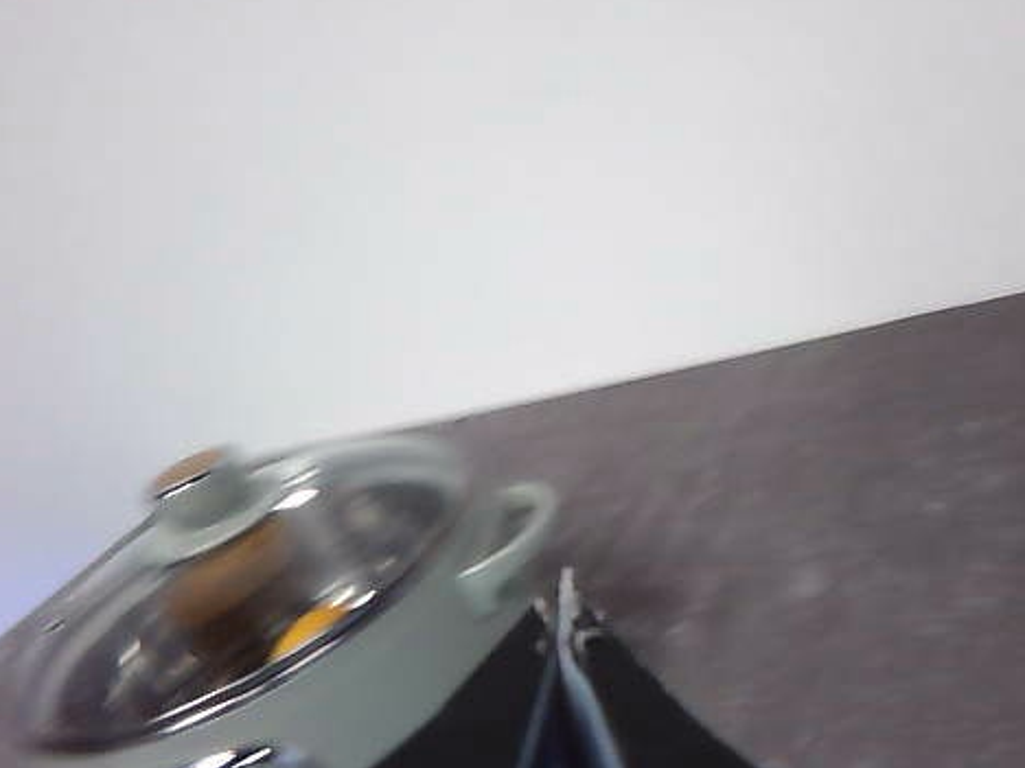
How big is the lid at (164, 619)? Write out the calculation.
Real span ≈ 22.5 cm
Edge pixels: (24, 723), (411, 437)
Span in the image = √((411 - 24)² + (723 - 437)²) = 481 px
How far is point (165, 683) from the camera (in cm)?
52.6
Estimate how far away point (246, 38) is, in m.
0.846
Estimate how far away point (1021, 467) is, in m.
0.540
